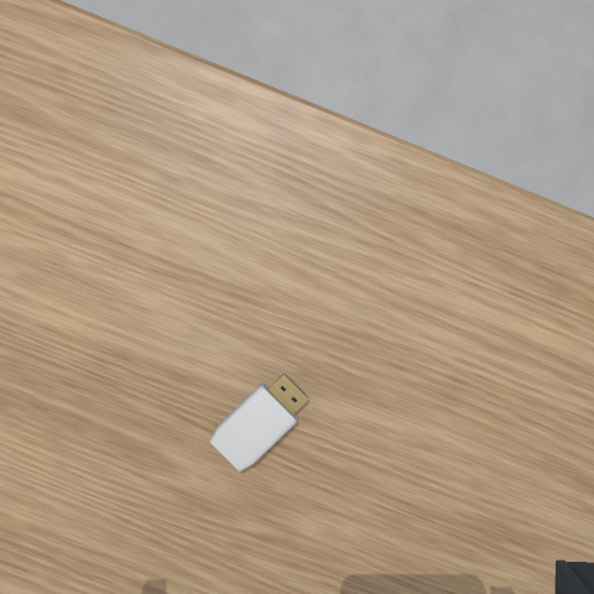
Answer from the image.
How far to the left or right of where the gripper is pointing is pixel (52, 235)? No need to be exact.
=> Probably 10 centimetres to the left.
How far to the left or right of where the gripper is pointing is pixel (441, 441)? No need to be exact.
=> Probably 6 centimetres to the right.
on the wrist cam picture how far up or down is pixel (52, 235) from where the fingers aim
No need to be exact.
=> Looks like 6 centimetres up.
How far forward is the plug, measured from the fingertips along where the gripper points? No need to be exact.
=> 18 centimetres from the fingertips.
How far am I from pixel (318, 133), measured at the fingertips? No need to be exact.
=> The gap is 21 centimetres.
Along the gripper's pointing direction, how far is the fingertip plane from pixel (441, 441)? No need to be exact.
=> Roughly 19 centimetres ahead of the tips.
